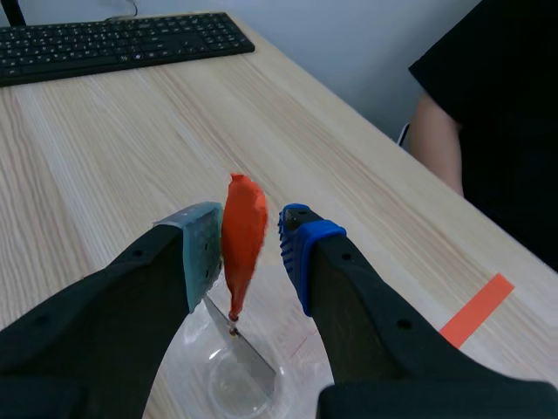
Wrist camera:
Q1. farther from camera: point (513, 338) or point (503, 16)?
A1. point (503, 16)

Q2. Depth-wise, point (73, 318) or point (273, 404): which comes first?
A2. point (73, 318)

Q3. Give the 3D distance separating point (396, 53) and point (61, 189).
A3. 66.6 centimetres

